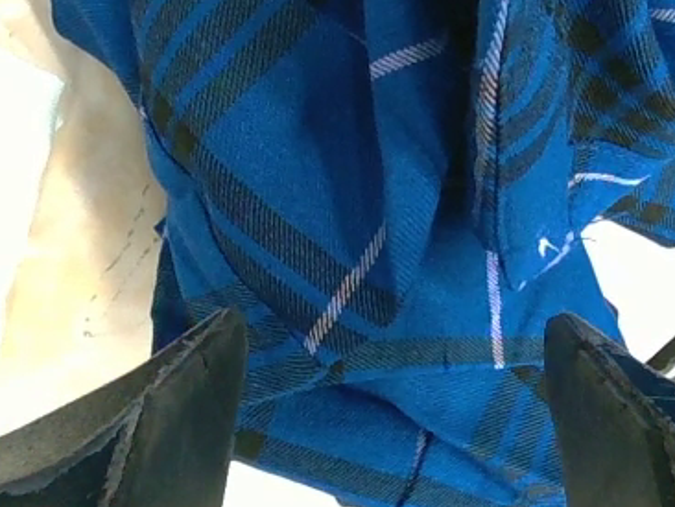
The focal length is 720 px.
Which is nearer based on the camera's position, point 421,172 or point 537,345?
point 421,172

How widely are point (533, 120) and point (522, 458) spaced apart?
0.093 m

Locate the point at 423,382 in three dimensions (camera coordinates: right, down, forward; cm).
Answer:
(2.1, 3.2, 17.7)

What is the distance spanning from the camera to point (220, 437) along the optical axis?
13.3 centimetres

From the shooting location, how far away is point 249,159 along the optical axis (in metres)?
0.147

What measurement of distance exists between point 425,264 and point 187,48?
74 mm

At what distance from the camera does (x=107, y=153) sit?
0.205 metres

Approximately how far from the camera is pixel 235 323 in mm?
148

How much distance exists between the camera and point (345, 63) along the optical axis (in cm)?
14.9

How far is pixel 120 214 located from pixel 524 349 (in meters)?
0.118

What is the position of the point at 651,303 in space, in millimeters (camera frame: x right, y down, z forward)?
(113, 18, 251)

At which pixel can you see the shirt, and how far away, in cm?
(401, 72), 13.5 cm

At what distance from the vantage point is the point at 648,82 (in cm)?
13.4

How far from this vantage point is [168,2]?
0.150 metres

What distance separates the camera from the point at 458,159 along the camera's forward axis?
14.6cm

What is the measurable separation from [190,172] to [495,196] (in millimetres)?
63

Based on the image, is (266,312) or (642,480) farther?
(266,312)

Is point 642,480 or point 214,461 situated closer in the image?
point 642,480
